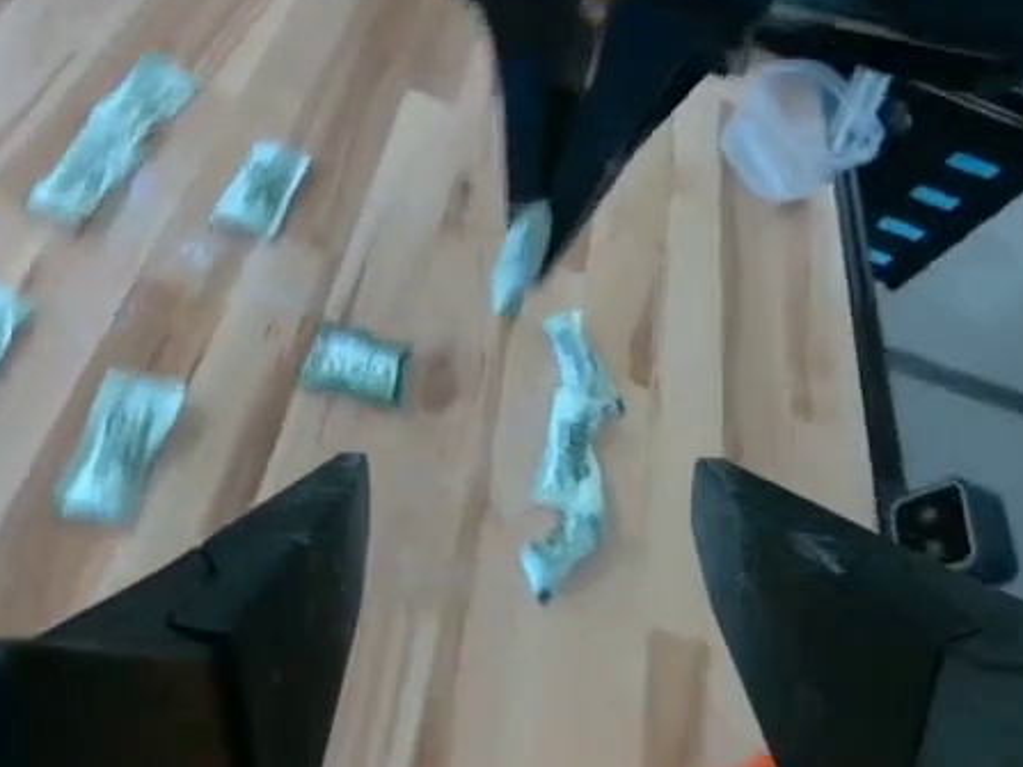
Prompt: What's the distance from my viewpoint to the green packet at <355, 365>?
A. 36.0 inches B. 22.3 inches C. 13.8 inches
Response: C. 13.8 inches

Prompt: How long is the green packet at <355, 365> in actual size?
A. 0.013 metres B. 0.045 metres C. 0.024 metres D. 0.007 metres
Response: B. 0.045 metres

